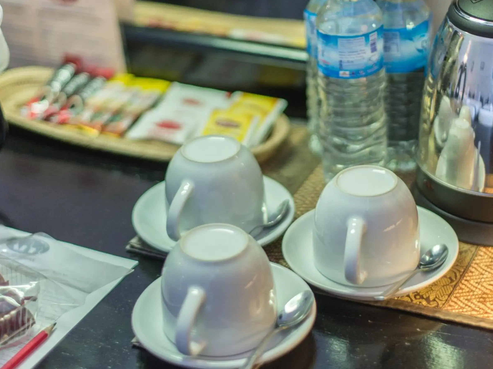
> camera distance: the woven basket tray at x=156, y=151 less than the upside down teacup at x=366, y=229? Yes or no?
no
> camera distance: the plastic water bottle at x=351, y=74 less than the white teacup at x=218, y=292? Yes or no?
no
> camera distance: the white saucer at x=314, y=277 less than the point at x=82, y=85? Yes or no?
yes
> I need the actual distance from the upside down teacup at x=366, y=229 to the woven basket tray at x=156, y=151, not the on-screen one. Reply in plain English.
The vector from the upside down teacup at x=366, y=229 to the woven basket tray at x=156, y=151 has a length of 30.8 cm.
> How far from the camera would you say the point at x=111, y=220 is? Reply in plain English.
The distance from the camera to the point at x=111, y=220 is 102.9 cm.
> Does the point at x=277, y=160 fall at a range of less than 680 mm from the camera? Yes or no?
no
